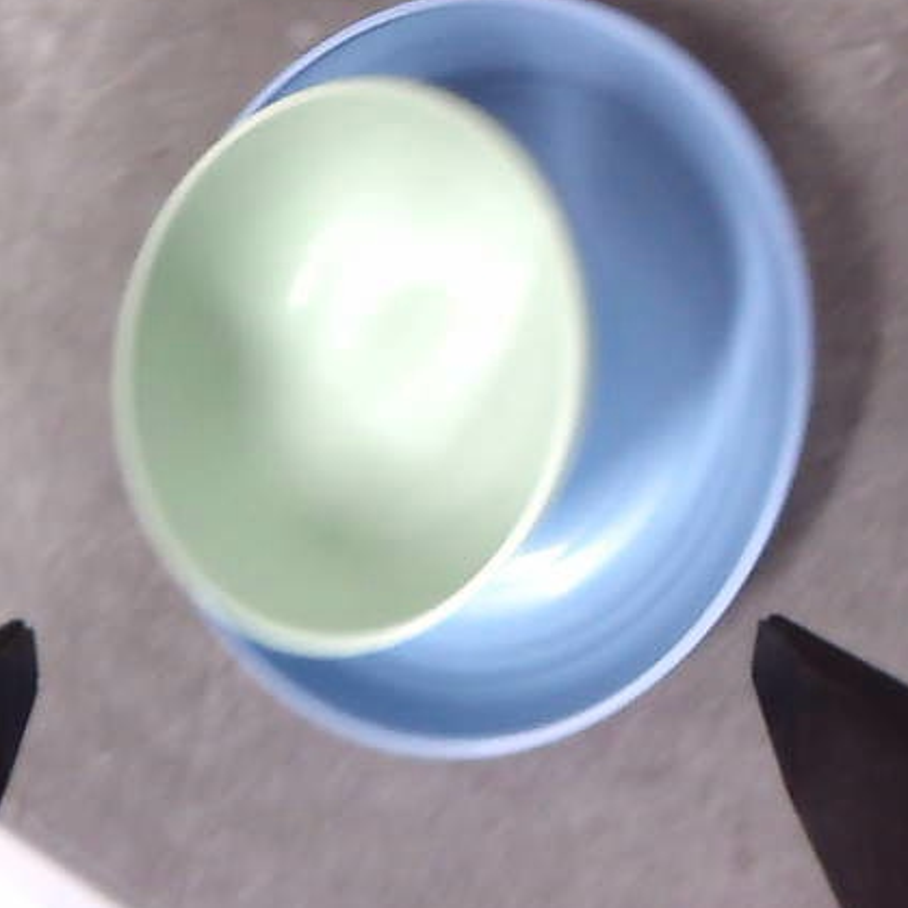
[INFO] the green bowl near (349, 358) along-axis offset from the fingertips: 7.1 in
[INFO] the blue plate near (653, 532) from gripper fingertips: 5.7 in
[INFO] the green bowl left/right from fingers: Left: 0.6 in
